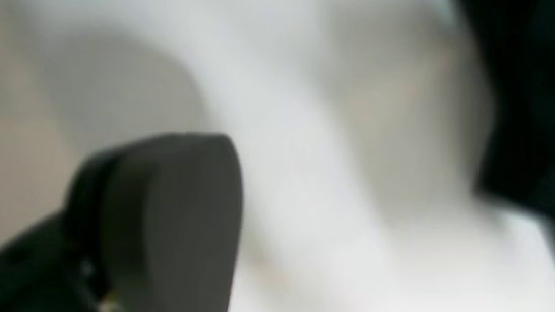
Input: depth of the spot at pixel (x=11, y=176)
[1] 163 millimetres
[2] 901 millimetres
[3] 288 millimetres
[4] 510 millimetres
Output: 1
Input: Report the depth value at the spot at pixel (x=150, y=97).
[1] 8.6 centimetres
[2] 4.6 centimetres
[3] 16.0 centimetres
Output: 3
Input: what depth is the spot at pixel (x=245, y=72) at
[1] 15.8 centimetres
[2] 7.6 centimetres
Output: 1
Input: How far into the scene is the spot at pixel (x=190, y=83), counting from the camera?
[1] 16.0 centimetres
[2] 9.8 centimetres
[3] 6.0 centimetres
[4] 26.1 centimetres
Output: 1
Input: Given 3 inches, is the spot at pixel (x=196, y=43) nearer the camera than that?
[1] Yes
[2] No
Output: 2
